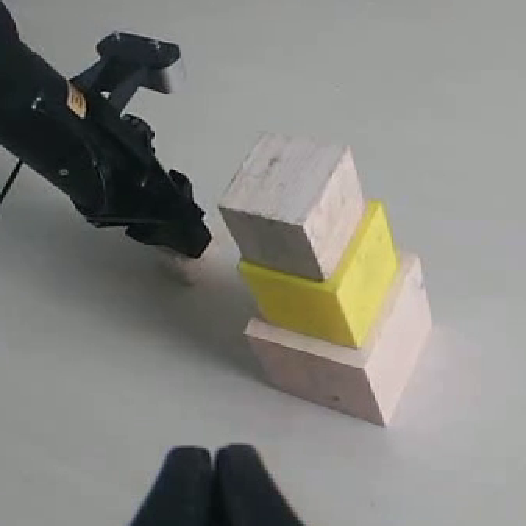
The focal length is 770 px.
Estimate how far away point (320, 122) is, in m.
0.652
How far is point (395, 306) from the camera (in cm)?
44.0
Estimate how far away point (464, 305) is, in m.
0.513
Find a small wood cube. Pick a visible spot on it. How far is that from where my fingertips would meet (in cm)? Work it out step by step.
Where the fingertips would meet: at (213, 503), depth ≈ 12.0 cm
Small wood cube: at (291, 206), depth ≈ 35.8 cm
Ahead = object depth - fingertip depth = 35.8 - 12.0 = 23.8 cm
Right of the fingertips ≈ 3.9 cm
Down from the fingertips ≈ -7.1 cm
Distance = sqrt(ahead^2 + right^2 + down^2) = sqrt(23.8^2 + 3.9^2 + (-7.1)^2) = 25.1 cm
